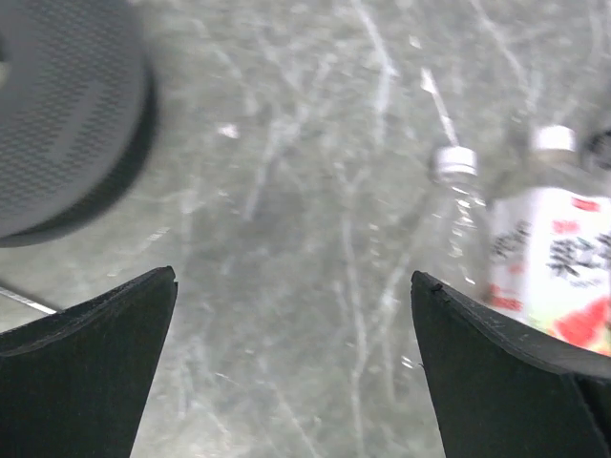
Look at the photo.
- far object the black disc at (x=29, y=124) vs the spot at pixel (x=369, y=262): the spot at pixel (x=369, y=262)
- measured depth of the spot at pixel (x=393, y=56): 0.35 metres
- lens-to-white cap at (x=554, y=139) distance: 0.32 metres
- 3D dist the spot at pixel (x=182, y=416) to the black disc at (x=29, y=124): 0.21 metres
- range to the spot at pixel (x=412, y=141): 0.35 metres
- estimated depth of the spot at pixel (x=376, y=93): 0.34 metres
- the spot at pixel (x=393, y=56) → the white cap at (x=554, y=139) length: 0.15 metres
